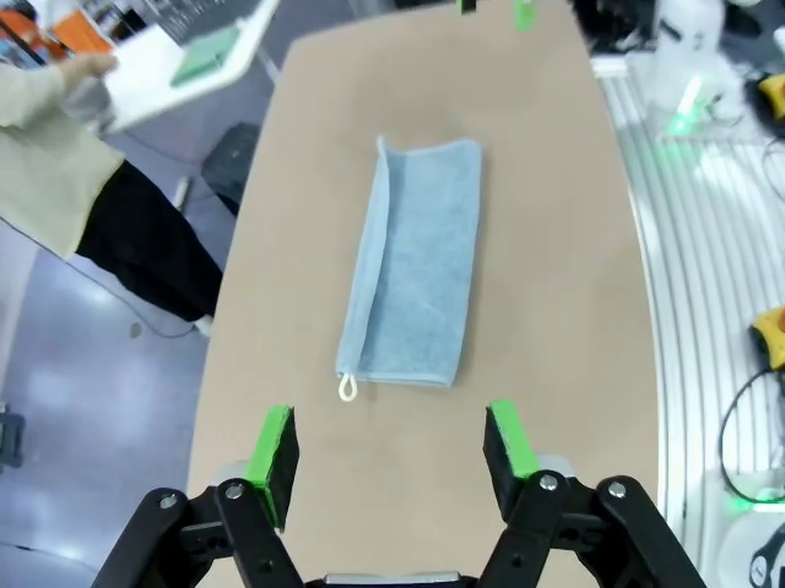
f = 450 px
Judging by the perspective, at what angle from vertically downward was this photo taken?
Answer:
28°.
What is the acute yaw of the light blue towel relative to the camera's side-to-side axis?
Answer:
80°.
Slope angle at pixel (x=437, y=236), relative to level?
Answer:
1°.
